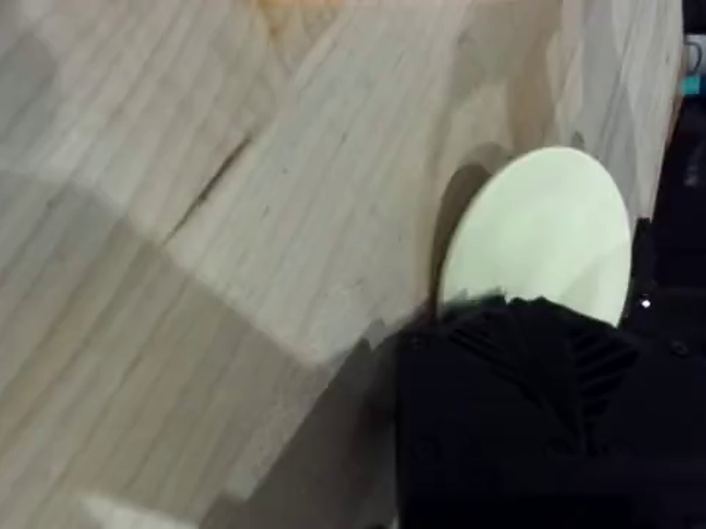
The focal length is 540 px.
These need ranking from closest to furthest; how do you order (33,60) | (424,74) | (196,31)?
(33,60) < (196,31) < (424,74)

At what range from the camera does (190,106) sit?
10.7 cm

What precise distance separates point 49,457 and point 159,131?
59 millimetres

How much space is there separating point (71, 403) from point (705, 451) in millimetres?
138

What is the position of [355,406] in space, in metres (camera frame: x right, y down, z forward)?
(0.001, 0.041, 0.155)

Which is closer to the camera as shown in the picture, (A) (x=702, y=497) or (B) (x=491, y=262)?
(A) (x=702, y=497)

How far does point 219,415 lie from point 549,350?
0.328ft

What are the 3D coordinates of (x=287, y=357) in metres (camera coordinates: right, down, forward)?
(-0.016, 0.023, 0.132)

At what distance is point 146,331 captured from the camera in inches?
4.01

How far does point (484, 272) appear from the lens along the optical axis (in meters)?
0.189

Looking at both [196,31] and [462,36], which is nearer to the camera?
[196,31]

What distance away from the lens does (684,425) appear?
0.132 metres

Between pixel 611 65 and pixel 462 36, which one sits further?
pixel 611 65

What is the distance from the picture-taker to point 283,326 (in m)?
0.130

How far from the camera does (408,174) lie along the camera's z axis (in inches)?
6.78

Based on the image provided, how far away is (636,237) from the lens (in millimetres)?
499

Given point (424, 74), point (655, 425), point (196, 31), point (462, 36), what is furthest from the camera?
point (462, 36)

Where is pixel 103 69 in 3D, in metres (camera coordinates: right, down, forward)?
(-0.042, -0.033, 0.094)

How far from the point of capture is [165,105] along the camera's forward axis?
0.337ft

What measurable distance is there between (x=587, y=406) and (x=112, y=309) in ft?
0.382

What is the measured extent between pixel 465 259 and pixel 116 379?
0.127m

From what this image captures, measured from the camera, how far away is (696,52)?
2.045m
